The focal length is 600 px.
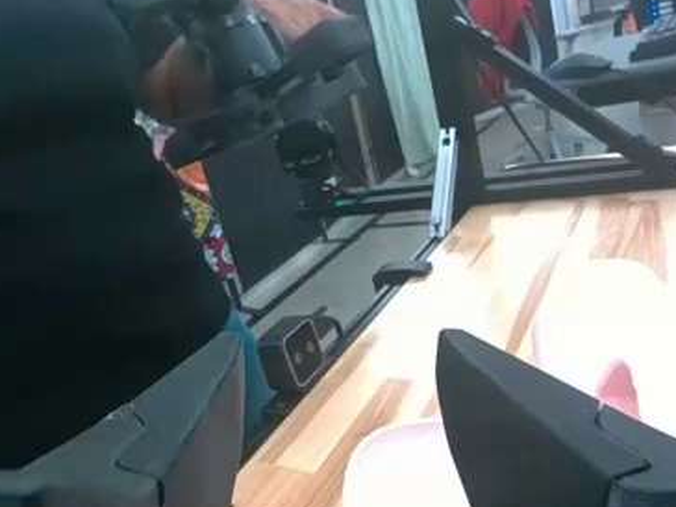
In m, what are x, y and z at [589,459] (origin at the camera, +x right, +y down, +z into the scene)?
(0.026, 0.022, 0.065)

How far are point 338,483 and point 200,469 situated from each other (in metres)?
0.33

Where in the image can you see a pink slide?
[580, 337]

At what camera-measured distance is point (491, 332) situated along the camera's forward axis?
0.51 meters

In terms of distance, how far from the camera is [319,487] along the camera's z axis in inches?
14.78

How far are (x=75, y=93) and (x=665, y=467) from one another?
16.20 inches

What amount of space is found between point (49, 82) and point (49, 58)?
0.02m

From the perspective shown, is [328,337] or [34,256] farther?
[328,337]

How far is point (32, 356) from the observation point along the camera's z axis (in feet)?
1.30

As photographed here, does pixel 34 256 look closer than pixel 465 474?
No

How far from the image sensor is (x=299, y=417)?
45.1cm

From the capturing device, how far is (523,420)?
77 mm

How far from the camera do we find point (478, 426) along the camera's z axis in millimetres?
90

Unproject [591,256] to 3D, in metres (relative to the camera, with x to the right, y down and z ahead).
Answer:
(0.240, 0.003, 0.593)

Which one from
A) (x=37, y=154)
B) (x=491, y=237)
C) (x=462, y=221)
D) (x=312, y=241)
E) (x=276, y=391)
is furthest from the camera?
(x=312, y=241)

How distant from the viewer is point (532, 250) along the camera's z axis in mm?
639

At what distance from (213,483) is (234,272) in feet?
9.80

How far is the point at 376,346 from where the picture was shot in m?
0.52
